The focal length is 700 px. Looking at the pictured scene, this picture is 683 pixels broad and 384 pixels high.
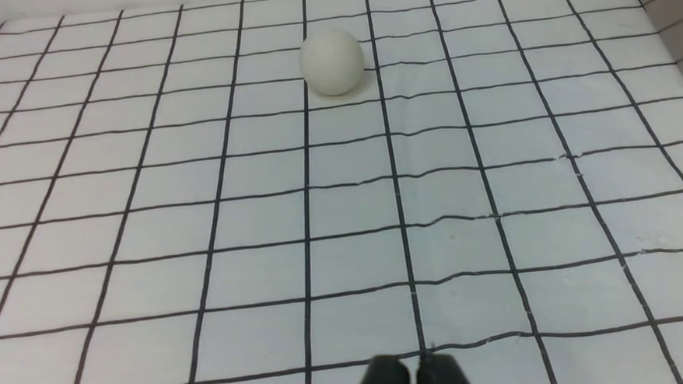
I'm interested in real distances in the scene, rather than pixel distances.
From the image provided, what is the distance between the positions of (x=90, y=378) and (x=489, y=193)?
20.2 centimetres

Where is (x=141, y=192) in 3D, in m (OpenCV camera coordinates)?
(-0.107, 0.001, 0.388)

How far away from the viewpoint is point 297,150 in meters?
0.402

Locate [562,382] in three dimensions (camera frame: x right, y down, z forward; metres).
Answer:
(0.085, 0.073, 0.262)

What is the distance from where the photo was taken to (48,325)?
1.050 feet

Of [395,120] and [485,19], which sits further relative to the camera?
[485,19]

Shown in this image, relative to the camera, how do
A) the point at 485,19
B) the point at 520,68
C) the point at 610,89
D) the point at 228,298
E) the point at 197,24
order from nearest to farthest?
1. the point at 228,298
2. the point at 610,89
3. the point at 520,68
4. the point at 485,19
5. the point at 197,24

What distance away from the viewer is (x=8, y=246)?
0.365 metres

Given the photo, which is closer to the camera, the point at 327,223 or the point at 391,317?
the point at 391,317

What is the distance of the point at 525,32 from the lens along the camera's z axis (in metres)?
0.475

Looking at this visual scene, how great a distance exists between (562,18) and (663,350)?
0.285 metres

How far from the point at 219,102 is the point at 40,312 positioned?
0.176 m

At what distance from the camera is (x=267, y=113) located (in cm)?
43.5

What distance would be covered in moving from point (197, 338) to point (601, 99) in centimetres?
26.4

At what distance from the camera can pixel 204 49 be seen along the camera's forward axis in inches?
19.92

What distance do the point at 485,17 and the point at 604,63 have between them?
9.9cm

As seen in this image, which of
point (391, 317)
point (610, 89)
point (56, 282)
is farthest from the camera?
point (610, 89)

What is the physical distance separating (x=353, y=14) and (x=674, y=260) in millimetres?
306

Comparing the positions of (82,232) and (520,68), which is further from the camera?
(520,68)

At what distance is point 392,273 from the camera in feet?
1.048

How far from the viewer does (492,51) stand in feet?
1.515

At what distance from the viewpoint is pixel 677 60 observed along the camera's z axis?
0.421m

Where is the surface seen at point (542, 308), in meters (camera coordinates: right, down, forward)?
(0.086, 0.050, 0.292)
